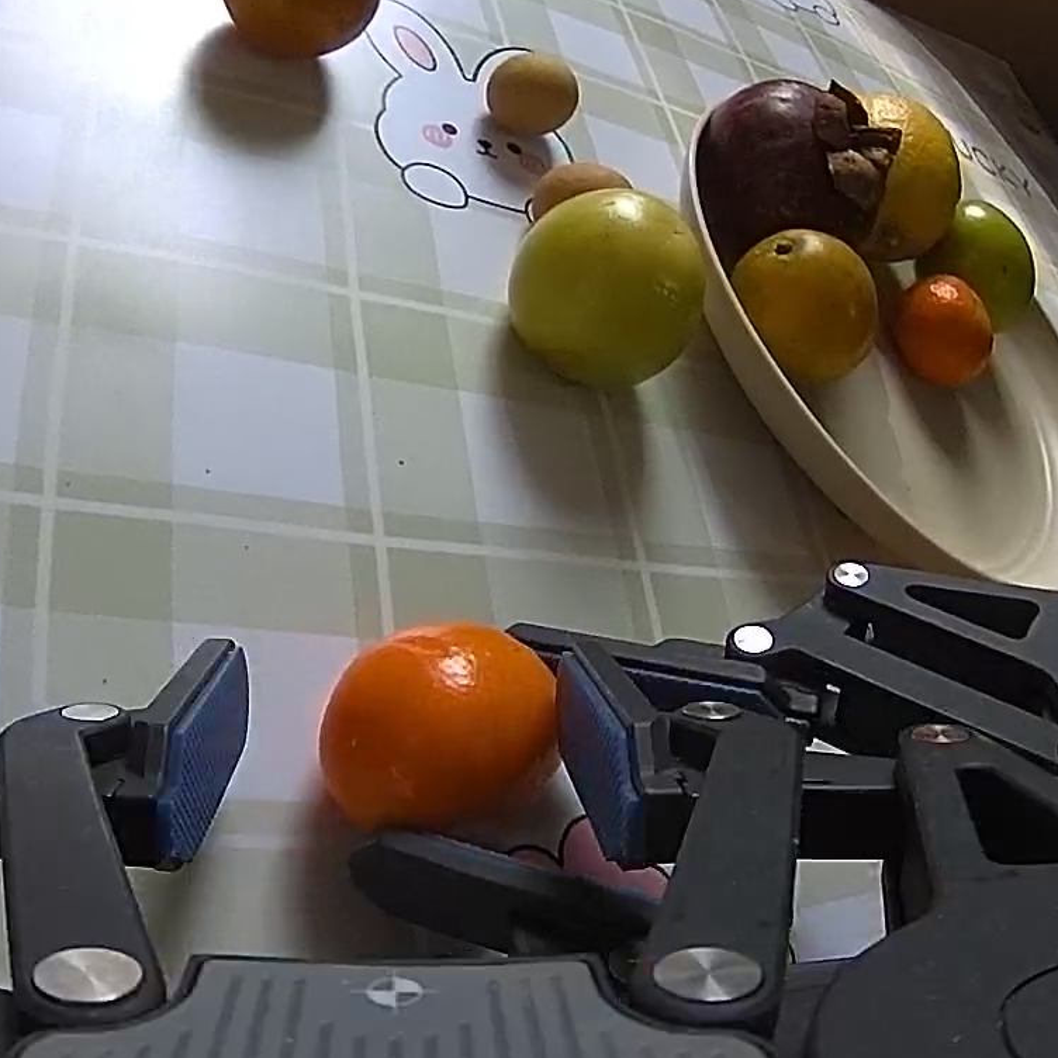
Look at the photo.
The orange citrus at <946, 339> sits 30.8 cm from the camera.
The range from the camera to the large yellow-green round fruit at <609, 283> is 23.1 cm.
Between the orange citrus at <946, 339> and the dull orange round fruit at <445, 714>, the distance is 24.1 cm.
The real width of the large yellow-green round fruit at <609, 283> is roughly 4.5 cm.
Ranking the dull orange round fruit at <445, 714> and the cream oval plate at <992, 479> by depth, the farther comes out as the cream oval plate.
